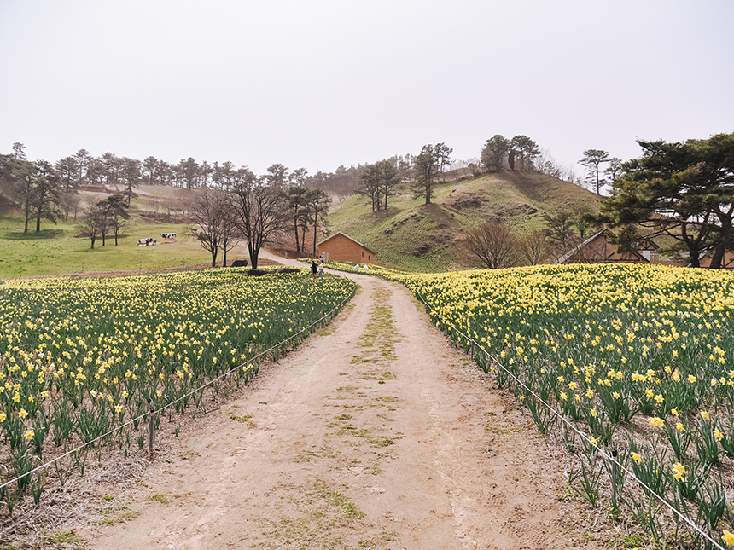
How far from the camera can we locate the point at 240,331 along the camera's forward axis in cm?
971

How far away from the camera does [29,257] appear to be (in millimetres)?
50065

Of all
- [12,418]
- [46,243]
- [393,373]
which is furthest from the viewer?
[46,243]

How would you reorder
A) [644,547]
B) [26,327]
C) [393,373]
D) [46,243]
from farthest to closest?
[46,243] → [26,327] → [393,373] → [644,547]

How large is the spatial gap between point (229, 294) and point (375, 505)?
1700 centimetres

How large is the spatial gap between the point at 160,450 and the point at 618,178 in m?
33.0

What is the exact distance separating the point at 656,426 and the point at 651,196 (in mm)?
25271

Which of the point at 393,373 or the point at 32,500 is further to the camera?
the point at 393,373

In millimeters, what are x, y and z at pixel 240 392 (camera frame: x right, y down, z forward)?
(-2348, 2190, 6870)

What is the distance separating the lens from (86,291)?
856 inches

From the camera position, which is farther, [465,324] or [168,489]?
[465,324]

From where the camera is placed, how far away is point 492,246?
4546 centimetres

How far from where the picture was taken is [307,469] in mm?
4118

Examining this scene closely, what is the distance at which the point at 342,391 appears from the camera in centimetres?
684

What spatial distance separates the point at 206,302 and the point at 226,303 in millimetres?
1207

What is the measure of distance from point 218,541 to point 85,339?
7.43m

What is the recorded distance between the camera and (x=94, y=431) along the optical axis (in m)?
4.41

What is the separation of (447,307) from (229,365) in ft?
26.4

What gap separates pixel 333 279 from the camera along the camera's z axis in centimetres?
3007

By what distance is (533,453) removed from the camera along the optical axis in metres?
4.34

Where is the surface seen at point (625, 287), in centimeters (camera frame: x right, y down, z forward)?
(951, 48, 1334)

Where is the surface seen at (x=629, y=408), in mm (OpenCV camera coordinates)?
(3366, 1709, 4646)

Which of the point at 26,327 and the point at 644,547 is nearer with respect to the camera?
the point at 644,547
